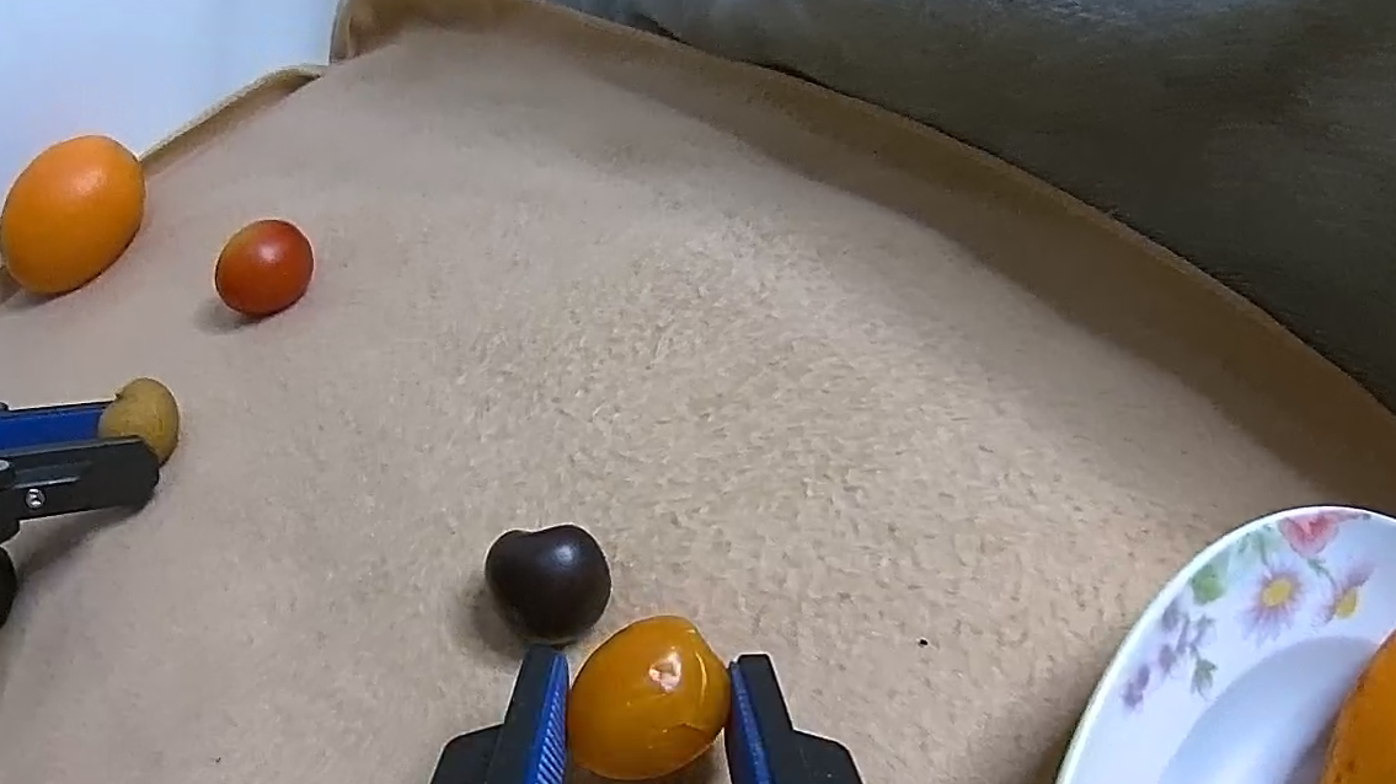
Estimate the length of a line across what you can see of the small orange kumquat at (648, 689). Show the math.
True span ≈ 2.7 cm
Endpoints: (648, 618), (648, 782)
Span in the image = 782 - 618 = 164 px
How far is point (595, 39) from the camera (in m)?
0.274
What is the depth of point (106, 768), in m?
0.137
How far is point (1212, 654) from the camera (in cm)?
10.9
